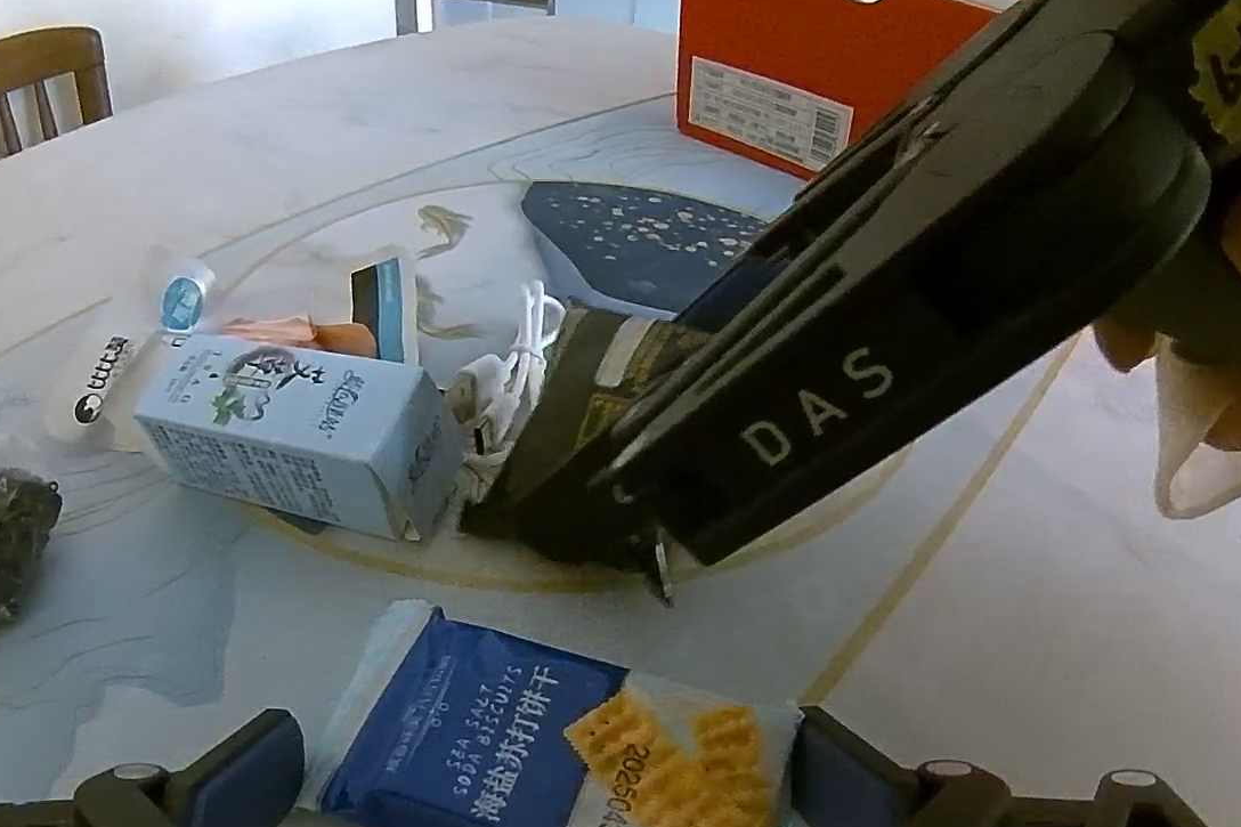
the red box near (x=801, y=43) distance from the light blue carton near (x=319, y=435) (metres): 0.317
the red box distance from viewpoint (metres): 0.346
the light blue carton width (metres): 0.039
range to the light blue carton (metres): 0.175
